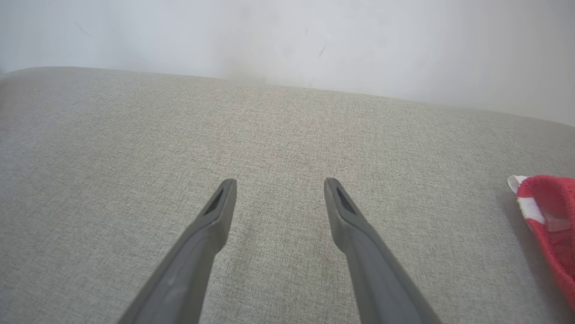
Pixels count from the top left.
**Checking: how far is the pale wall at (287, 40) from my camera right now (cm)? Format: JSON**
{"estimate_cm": 40.7}

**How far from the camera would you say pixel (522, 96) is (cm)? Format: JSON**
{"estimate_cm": 37.7}

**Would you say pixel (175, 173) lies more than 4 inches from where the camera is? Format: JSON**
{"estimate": true}

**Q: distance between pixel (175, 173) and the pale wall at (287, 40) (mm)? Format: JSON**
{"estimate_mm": 338}

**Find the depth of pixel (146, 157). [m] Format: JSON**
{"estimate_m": 0.193}

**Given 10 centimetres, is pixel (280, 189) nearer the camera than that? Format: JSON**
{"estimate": false}

